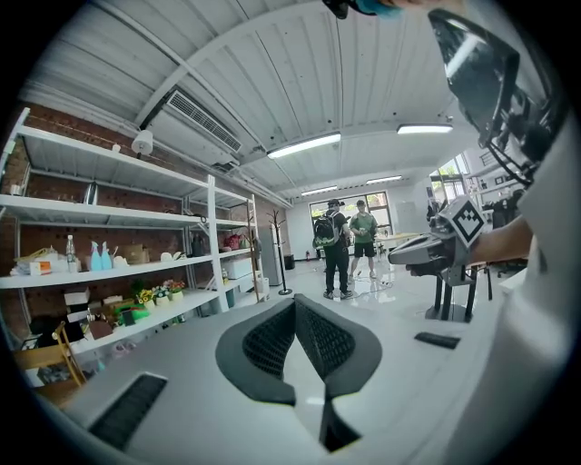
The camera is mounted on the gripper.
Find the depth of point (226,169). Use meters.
It's 2.419m away.
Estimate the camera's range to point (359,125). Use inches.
Depth: 73.2in.
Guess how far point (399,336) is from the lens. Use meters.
Point (399,336) sits about 0.925m away.
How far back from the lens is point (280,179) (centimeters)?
Its depth is about 388.5cm.
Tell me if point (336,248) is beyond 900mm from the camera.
yes
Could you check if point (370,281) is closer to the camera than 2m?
no
